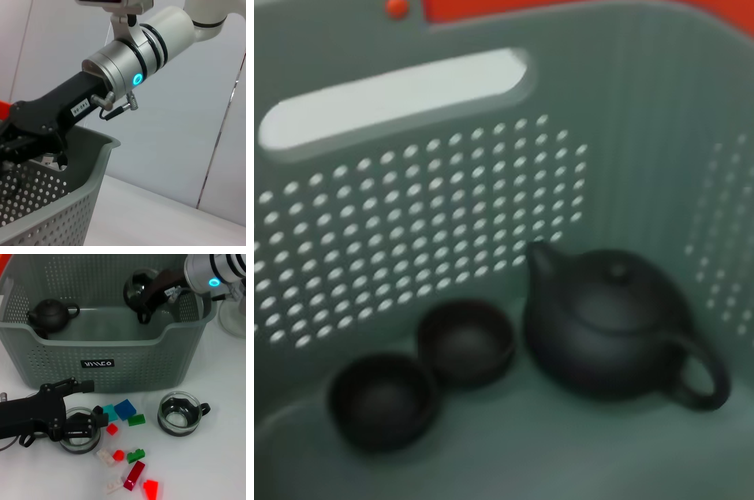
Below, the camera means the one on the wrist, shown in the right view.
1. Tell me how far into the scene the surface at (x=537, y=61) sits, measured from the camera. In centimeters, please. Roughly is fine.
The surface at (x=537, y=61) sits about 35 centimeters away.
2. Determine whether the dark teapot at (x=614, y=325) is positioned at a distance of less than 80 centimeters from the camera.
Yep
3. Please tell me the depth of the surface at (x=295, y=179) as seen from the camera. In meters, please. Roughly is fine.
Looks like 0.33 meters.
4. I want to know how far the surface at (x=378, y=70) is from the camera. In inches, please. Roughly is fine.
It's 12 inches away.
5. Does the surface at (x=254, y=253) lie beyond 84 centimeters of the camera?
Nope
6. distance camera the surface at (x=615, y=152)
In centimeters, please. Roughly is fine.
Estimated at 40 centimeters.
